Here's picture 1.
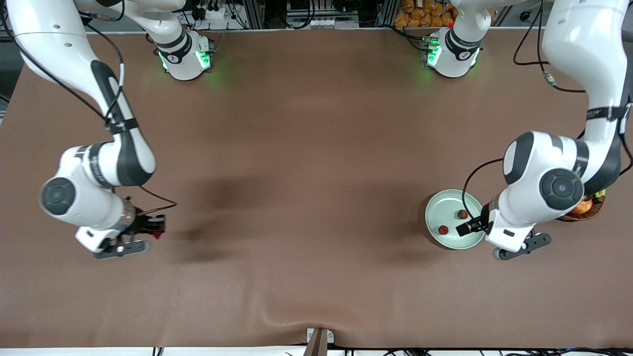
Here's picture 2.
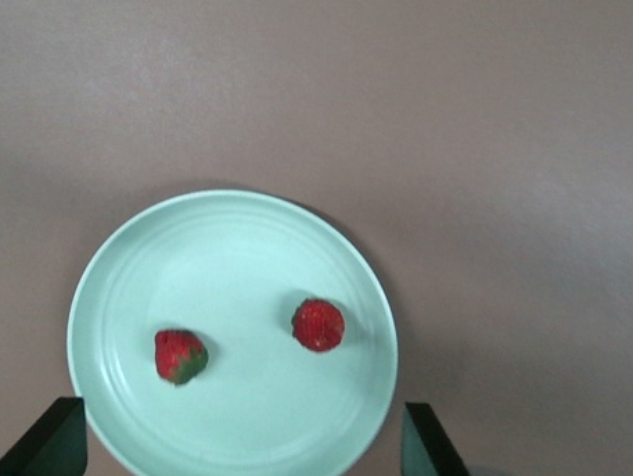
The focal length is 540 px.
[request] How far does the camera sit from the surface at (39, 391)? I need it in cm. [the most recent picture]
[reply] approx. 34.9 centimeters
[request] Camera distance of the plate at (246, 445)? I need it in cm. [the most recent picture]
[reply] approx. 34.8 centimeters
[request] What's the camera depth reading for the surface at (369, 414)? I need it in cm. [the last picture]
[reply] approx. 33.0 centimeters
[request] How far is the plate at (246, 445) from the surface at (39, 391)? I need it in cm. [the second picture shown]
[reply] approx. 14.5 centimeters
